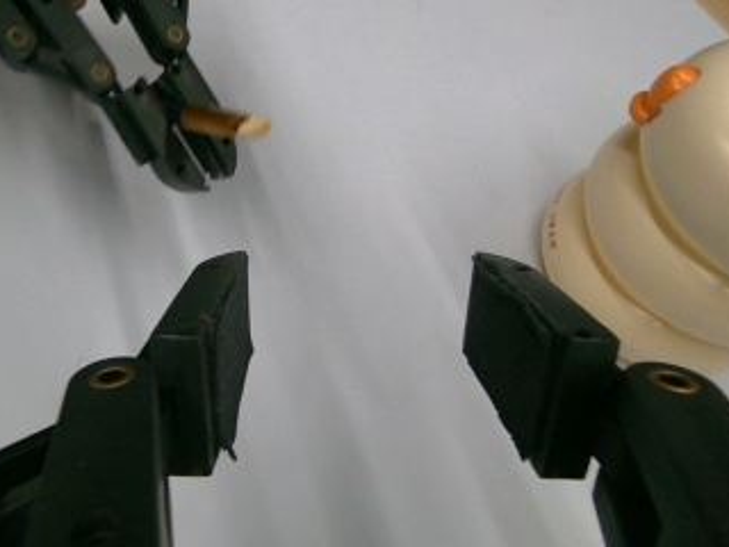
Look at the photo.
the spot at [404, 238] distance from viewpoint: 233mm
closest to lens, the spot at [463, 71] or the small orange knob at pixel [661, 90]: The small orange knob at pixel [661, 90]
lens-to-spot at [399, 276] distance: 222mm
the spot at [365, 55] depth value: 284mm
